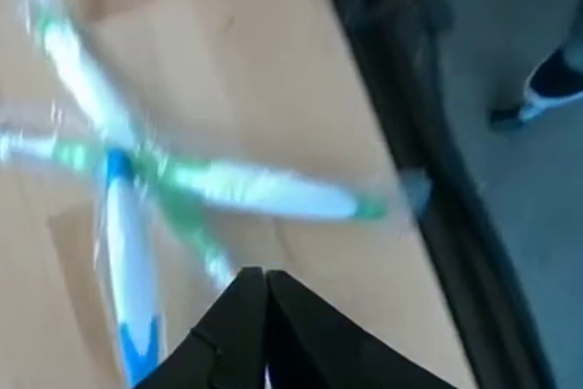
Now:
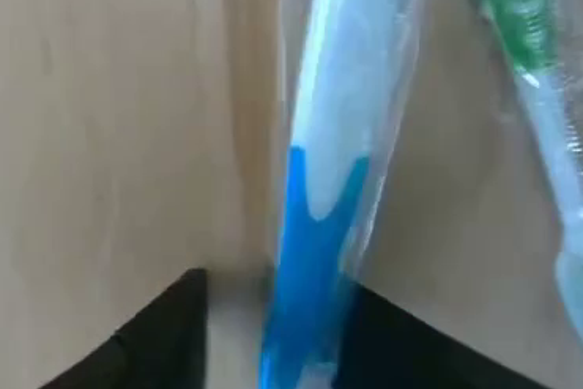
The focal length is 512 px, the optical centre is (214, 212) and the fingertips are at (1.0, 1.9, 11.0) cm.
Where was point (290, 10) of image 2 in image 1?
[98, 261]
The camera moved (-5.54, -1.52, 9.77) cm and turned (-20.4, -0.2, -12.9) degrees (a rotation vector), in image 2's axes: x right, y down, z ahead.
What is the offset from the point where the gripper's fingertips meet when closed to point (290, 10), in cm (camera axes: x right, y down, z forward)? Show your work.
Match in image 1: (98, 261)
Lens distortion: small
Without the rotation = (98, 261) rotated by (20.4, 0.2, 12.9) degrees = (108, 48)
Parallax in x = 108 − 290 = -182 px
Pixels from centre = 108 − 214 = -106 px
Depth = (focal length × move right − pixels from centre × move ahead) / parallax = (512 × (-5.54) − (-106) × 9.77) / (-182) = (-2836.48 − (-1035.62)) / (-182) = -1800.86 / (-182) = 9.9 cm
Right of the camera = (x − centre x) × depth / focal length = (290 − 214) × 9.9 / 512 = 1.5 cm
Down from the camera = (y − centre y) × depth / focal length = (10 − 212) × 9.9 / 512 = -3.9 cm
From the fingertips = (right, down, depth) − fingertips = (1.5, -3.9, 9.9) − (1.0, 1.9, 11.0) = (0.5, -5.8, -1.1) cm
Between the fingers? no
